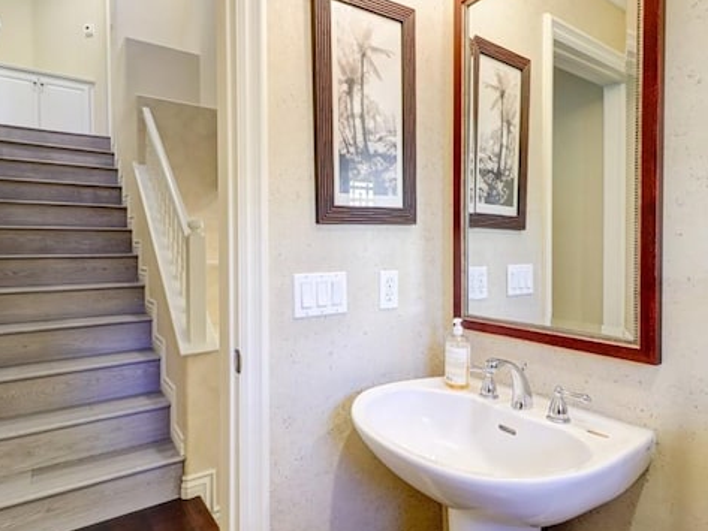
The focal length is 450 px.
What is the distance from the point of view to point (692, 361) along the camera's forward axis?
0.93 m

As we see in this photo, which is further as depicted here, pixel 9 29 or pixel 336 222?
pixel 9 29

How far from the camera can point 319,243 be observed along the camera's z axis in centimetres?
122

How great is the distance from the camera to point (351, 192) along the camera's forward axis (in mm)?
1251

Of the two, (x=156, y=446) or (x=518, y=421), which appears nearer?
(x=518, y=421)

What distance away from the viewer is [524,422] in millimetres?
1083

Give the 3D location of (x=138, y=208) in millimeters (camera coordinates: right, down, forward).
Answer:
(-1587, -420, 3275)

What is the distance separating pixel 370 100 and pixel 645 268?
2.67ft

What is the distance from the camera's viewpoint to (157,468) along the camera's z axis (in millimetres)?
2246

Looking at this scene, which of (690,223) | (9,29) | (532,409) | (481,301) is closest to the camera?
(690,223)

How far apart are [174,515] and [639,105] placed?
245cm

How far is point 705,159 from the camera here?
2.98 ft

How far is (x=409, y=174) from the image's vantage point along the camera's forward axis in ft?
4.46

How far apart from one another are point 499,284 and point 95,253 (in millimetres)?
3090

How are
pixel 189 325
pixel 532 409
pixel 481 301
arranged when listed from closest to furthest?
pixel 532 409 → pixel 481 301 → pixel 189 325

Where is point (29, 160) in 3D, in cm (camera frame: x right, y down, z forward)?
(-267, -86, 364)

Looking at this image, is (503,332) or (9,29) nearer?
(503,332)

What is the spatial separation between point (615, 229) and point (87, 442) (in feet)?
8.25

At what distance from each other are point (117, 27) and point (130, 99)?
724 mm

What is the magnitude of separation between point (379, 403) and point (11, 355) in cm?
237

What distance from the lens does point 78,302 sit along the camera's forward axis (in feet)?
9.43

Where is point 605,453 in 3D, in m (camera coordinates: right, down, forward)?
(0.49, 0.37, 0.89)

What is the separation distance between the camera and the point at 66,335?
2.62 m
